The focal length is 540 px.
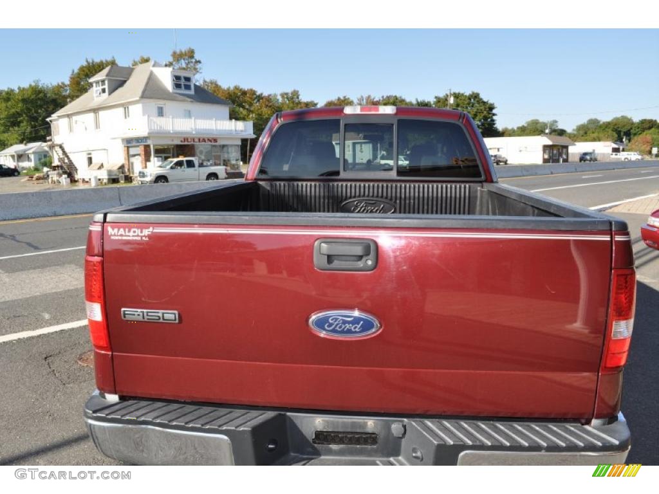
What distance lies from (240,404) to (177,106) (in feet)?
151

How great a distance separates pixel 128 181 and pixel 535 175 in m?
30.3

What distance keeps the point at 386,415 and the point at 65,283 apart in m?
6.11

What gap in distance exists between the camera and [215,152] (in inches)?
1850

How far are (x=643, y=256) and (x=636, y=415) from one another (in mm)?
6125

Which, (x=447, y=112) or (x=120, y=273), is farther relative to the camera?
(x=447, y=112)

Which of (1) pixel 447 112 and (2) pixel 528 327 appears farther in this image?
(1) pixel 447 112

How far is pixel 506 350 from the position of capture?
6.84 ft

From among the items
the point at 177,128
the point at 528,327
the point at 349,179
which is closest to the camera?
the point at 528,327

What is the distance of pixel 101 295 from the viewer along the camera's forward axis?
2.28 m

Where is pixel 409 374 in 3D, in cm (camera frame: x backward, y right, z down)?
(-216, 32, 51)

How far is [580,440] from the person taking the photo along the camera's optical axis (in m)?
2.06

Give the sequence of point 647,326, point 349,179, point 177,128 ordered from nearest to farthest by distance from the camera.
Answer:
point 349,179 < point 647,326 < point 177,128

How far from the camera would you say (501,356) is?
2.10 metres

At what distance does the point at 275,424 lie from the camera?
7.34ft

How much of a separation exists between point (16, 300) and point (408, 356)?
578cm

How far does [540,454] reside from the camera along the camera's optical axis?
6.68ft

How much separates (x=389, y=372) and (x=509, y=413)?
508 millimetres

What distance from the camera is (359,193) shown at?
4.40 meters

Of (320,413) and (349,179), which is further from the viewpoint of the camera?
(349,179)

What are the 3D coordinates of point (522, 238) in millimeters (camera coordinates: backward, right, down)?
(-2004, 713, -32)

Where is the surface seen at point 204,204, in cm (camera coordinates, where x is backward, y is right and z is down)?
(-347, -80, -27)

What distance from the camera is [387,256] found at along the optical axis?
2072 mm
